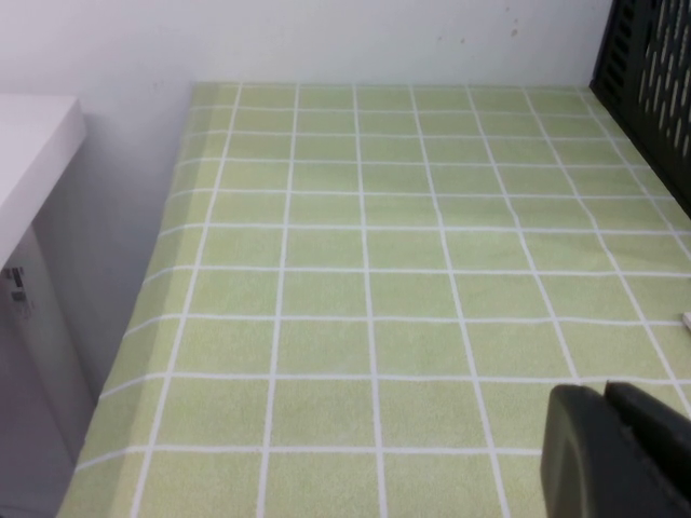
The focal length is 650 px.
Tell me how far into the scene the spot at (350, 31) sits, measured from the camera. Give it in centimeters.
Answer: Looks like 54.1 centimeters.
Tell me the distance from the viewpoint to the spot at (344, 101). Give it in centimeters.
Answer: Roughly 54.2 centimeters.
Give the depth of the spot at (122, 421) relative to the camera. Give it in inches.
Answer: Looks like 11.4 inches.
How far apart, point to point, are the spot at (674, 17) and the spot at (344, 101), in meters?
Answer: It comes to 0.245 meters.
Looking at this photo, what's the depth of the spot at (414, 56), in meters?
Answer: Estimated at 0.557 meters.
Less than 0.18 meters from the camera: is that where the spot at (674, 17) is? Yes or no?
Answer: No.
